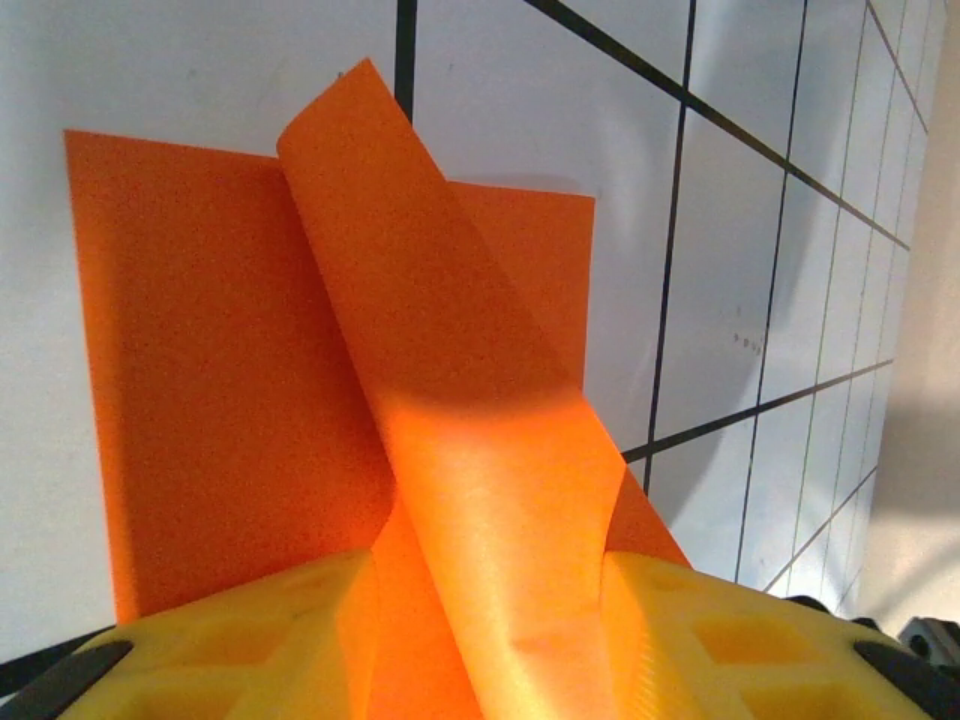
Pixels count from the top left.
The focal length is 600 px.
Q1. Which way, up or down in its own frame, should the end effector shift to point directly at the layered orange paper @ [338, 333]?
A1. Shift up.

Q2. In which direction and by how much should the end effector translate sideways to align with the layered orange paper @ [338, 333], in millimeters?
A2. Approximately 22 mm left.

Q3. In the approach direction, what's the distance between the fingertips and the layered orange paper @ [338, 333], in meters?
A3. Looks like 0.012 m.

